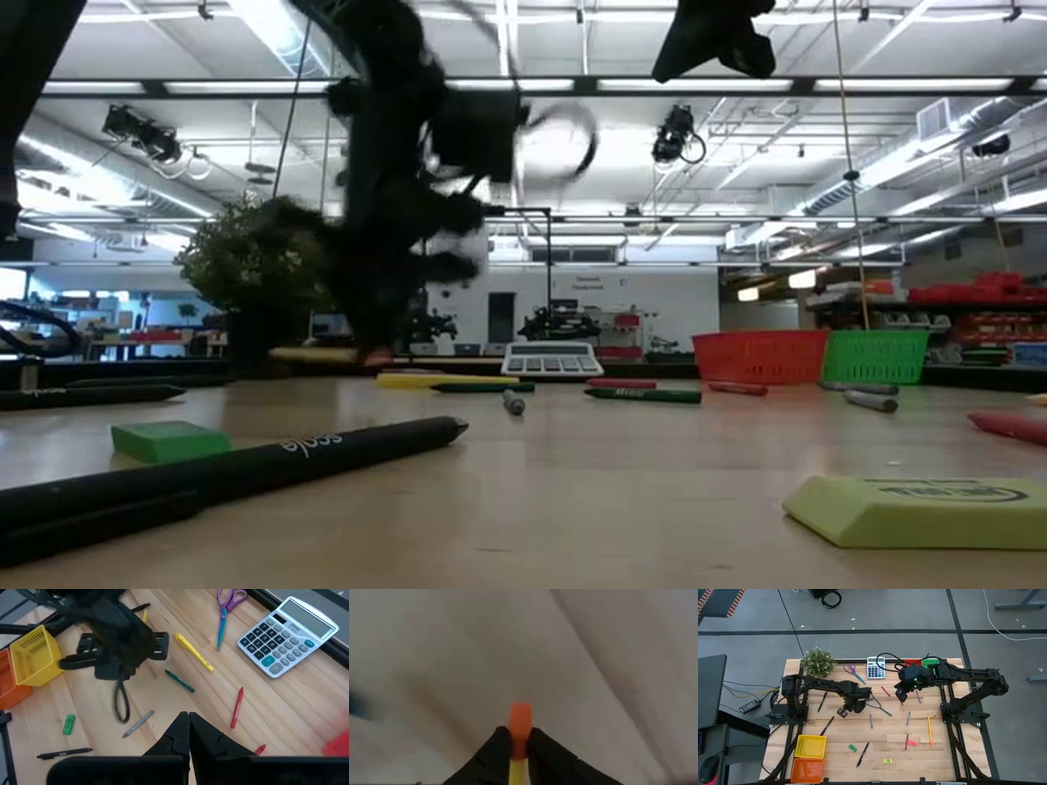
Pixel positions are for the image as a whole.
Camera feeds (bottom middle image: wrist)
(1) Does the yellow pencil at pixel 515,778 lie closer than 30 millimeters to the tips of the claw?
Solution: yep
